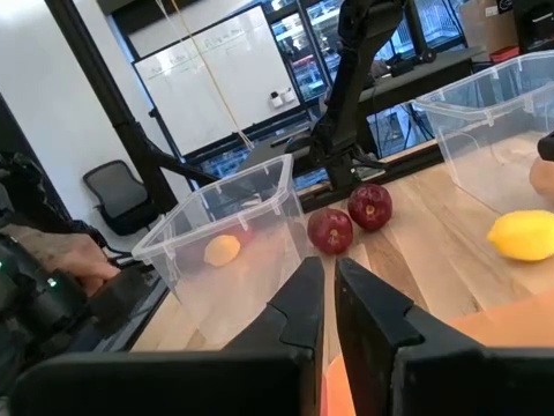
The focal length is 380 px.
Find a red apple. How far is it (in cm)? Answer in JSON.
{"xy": [369, 201], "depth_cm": 55.8}
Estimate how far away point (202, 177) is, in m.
0.777
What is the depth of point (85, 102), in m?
3.152
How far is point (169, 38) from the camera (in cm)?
323.8
